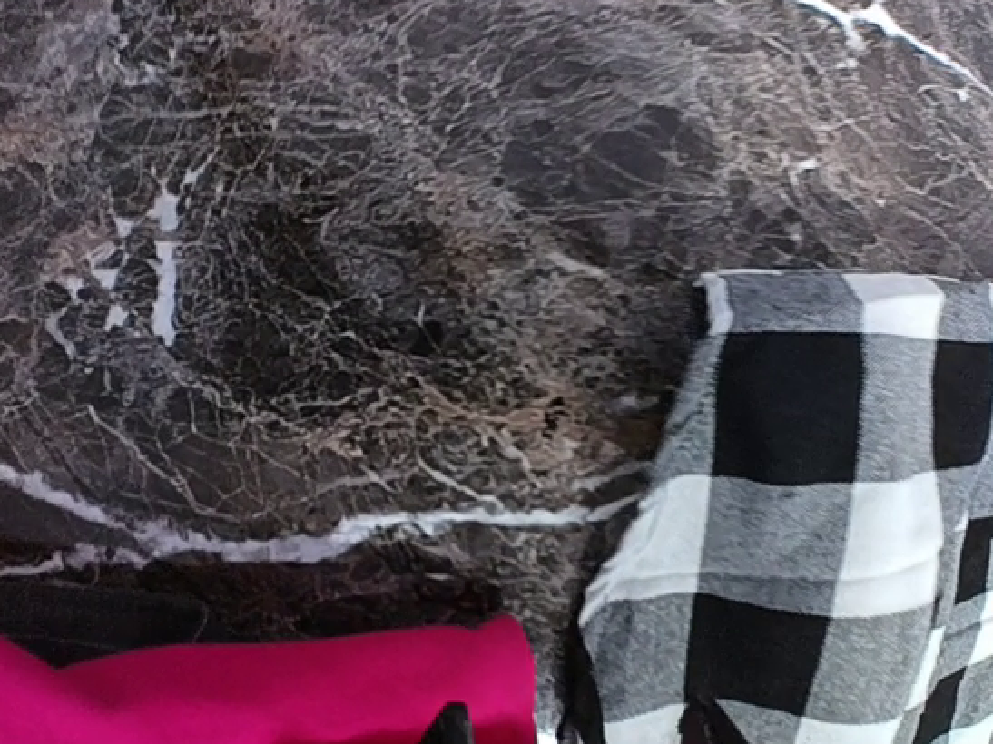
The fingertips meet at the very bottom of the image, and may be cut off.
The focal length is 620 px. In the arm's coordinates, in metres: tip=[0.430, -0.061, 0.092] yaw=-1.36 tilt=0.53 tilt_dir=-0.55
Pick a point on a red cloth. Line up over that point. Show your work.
Red cloth: pixel (220, 737)
Going straight down, the gripper lands at: (473, 584)
Error right in the image: about -0.066 m
Error up in the image: about -0.017 m
Image right, in the arm's axes = (cos(yaw), sin(yaw)) = (cos(-1.36), sin(-1.36)) = (0.209, -0.978)
Image up, in the arm's axes = (-sin(yaw), cos(yaw)) = (0.978, 0.209)
Move = error right * image right + error up * image up = -0.066 * (0.209, -0.978) + (-0.017) * (0.978, 0.209) = (-0.030, 0.061) m
New position = tip + move = (0.430, -0.061) + (-0.030, 0.061) = (0.400, 0.000) m
Length of the move = sqrt((-0.030)^2 + 0.061^2) = 0.068 m
Lined up to begin with (within 0.02 m)? 0.068 >= 0.02, so no
